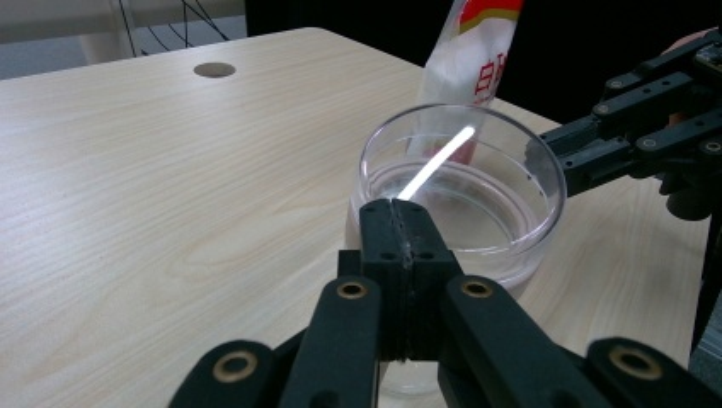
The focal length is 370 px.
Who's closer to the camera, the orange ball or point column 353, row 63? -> orange ball not found
How far away from the viewer does point column 264, row 254 sit (cm)? A rough figure will do. Just the number. -> 24
I want to know how far the jar is from the camera. (Unit: cm) A rough figure will do. Just the number. -> 16
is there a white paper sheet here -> no
